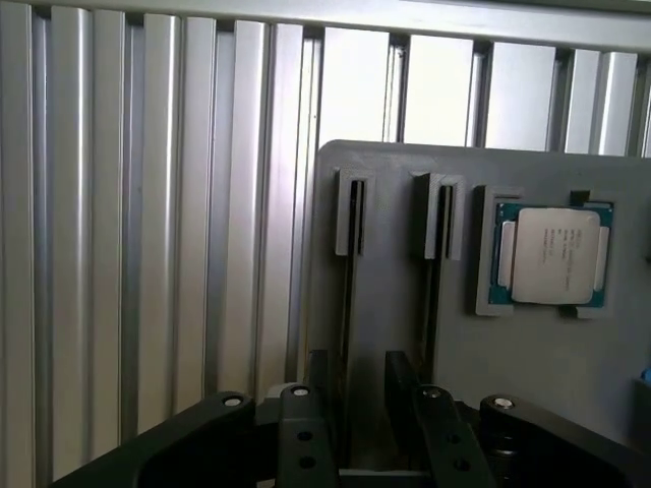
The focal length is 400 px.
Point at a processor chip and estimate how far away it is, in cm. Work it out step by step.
Location: (550, 254)
Endpoints: (494, 253), (607, 256)
Size in the image = √((607 − 494)² + (256 − 253)²) = 113 px
True size ≈ 5.2 cm
Depth = focal length × true size / size in the image = 400 × 5.2 / 113 = 18.4 cm
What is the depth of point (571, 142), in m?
0.19
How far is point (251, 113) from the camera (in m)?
0.19
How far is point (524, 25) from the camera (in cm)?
18.8
